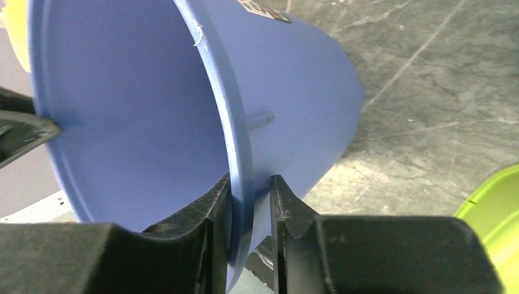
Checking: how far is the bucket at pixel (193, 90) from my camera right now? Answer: 29.3 cm
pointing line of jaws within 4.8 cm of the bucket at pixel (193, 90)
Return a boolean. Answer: false
